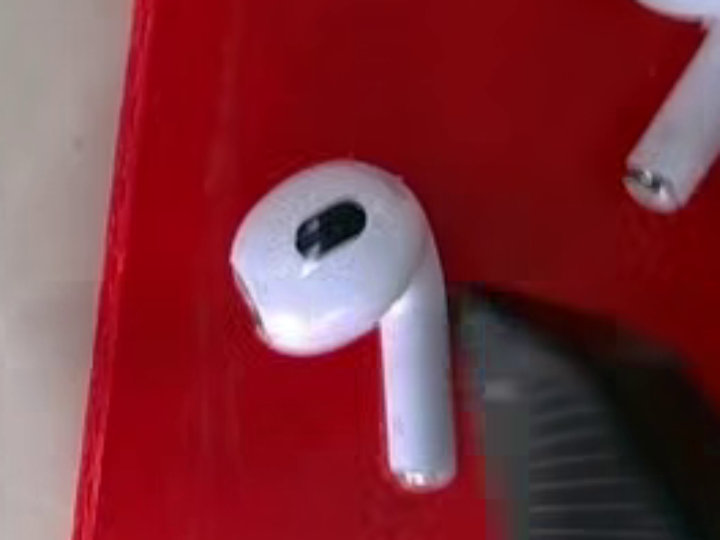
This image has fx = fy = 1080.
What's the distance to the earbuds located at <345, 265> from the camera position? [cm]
9.8
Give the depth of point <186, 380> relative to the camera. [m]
0.112
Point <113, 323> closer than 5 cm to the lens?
no
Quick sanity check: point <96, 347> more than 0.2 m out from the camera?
no
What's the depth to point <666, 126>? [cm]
11.6
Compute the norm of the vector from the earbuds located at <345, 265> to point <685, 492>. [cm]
3.7
